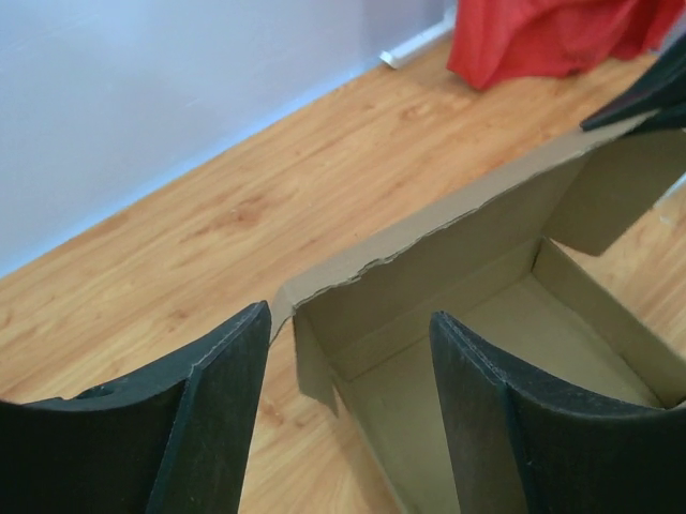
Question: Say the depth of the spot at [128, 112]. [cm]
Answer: Roughly 58.1 cm

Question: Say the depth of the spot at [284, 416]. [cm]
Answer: Roughly 42.7 cm

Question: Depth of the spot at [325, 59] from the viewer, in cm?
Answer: Roughly 71.5 cm

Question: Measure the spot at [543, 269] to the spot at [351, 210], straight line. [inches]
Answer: Roughly 10.0 in

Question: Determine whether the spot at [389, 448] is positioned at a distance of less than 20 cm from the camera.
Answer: No

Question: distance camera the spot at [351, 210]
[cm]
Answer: Roughly 57.2 cm

